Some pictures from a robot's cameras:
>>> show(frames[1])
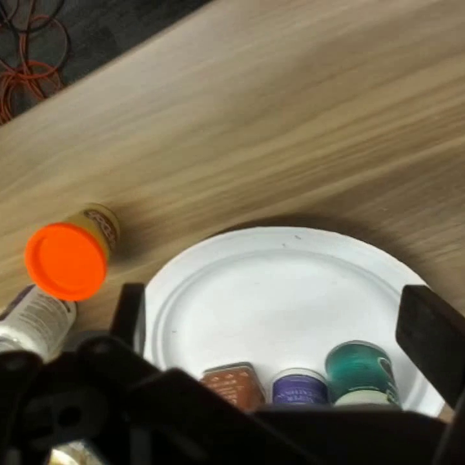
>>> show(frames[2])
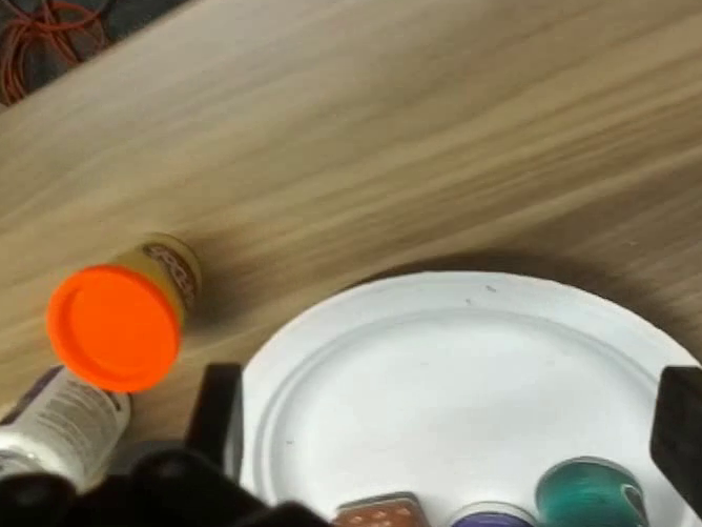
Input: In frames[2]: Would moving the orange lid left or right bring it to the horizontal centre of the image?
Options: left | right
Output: right
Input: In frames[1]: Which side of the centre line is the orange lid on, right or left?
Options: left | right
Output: left
